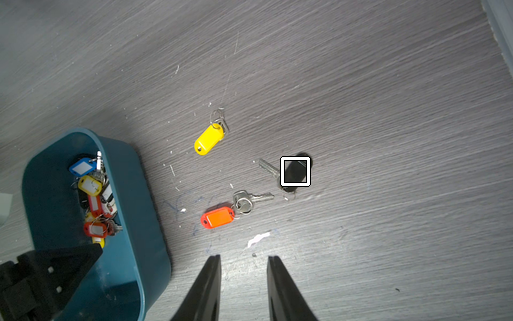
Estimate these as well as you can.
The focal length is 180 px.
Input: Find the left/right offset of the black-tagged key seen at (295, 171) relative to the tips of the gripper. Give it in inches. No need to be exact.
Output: right: 2
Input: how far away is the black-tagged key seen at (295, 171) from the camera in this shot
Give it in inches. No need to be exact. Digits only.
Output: 9
